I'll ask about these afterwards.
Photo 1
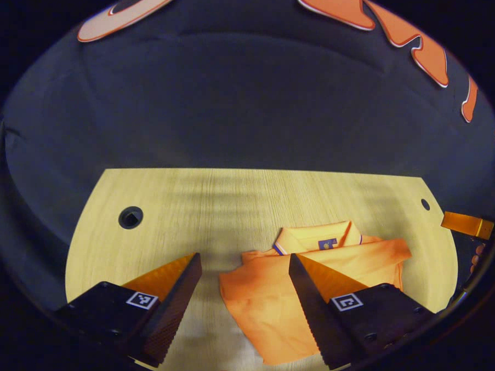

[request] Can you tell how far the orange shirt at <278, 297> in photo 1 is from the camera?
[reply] The camera is 209 millimetres from the orange shirt at <278, 297> in photo 1.
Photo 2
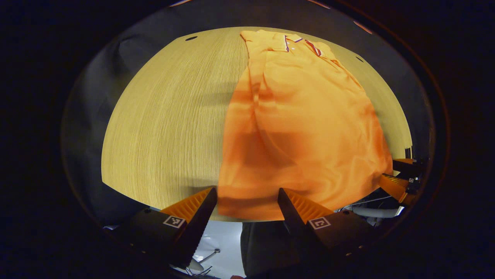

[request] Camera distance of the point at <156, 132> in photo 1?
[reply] Looks like 297 millimetres.
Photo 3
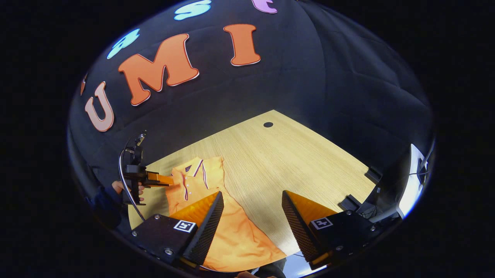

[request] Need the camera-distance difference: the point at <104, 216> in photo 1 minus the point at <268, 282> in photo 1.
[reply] Roughly 56 millimetres farther from the camera.
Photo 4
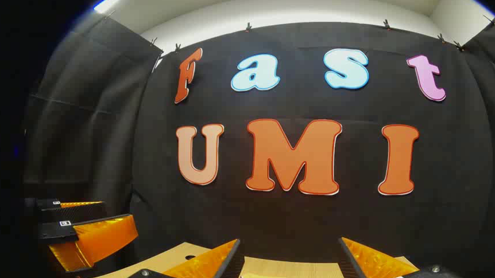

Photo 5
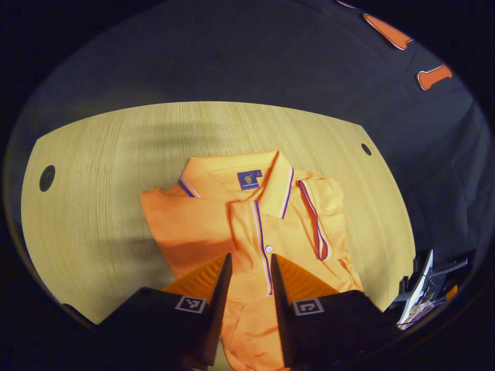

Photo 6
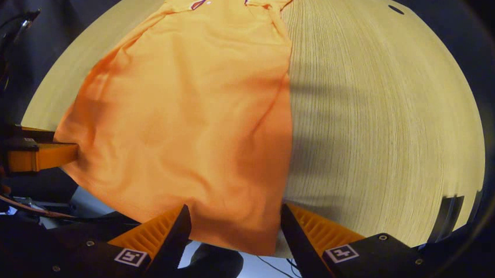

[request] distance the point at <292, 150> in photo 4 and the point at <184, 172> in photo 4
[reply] I get 495 millimetres.
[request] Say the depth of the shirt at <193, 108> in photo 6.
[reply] Its depth is about 168 millimetres.
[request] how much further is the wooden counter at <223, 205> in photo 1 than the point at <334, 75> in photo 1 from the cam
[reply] The gap is 134 millimetres.
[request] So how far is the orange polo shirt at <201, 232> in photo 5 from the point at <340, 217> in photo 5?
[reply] That's roughly 230 millimetres.
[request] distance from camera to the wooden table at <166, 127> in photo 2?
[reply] 164 millimetres or so.
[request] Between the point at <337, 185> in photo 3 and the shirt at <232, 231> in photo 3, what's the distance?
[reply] I get 340 millimetres.
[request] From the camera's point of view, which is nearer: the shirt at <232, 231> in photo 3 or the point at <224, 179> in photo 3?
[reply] The shirt at <232, 231> in photo 3.
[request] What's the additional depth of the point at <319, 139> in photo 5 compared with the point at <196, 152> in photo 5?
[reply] Around 107 millimetres deeper.
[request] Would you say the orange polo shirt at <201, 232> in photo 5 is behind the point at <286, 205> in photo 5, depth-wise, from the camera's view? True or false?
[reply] False.
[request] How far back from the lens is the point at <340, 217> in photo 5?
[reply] It's roughly 254 millimetres from the lens.
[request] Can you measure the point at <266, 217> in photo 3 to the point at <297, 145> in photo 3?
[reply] Straight line: 329 millimetres.
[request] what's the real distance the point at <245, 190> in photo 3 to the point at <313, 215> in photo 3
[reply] Straight line: 311 millimetres.
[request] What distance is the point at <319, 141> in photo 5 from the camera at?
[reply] Looks like 351 millimetres.
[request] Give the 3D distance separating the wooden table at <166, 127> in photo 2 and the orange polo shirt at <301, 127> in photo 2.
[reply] Around 202 millimetres, point to point.
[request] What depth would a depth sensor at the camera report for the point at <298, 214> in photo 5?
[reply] Maybe 246 millimetres.
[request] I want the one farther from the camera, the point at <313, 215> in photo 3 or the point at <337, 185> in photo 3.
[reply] It would be the point at <337, 185> in photo 3.
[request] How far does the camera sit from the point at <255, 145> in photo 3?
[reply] Maybe 539 millimetres.
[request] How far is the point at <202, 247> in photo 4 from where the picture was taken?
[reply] It's about 743 millimetres away.
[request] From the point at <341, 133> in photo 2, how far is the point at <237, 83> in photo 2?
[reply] Close to 193 millimetres.
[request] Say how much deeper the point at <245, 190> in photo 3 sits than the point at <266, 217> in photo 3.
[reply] Looks like 90 millimetres.
